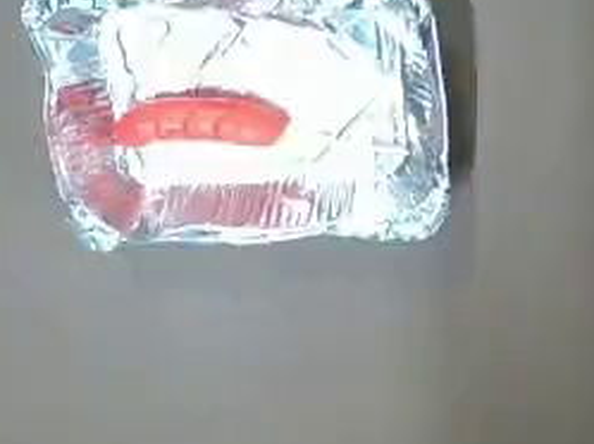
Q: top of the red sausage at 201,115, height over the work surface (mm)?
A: It reaches 22 millimeters.
